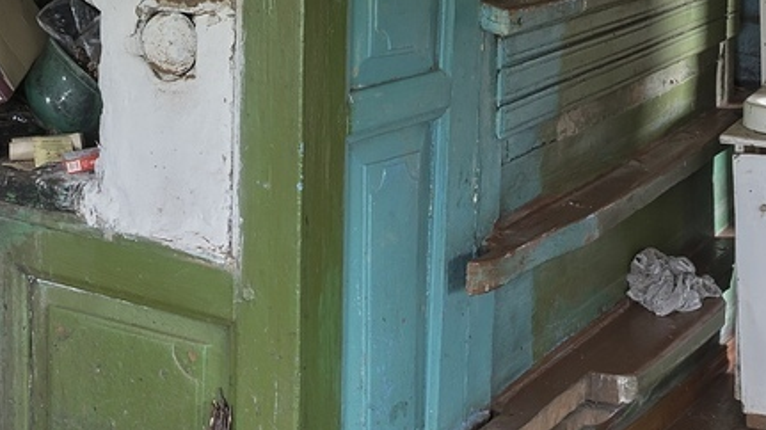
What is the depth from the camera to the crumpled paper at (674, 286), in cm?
456.2
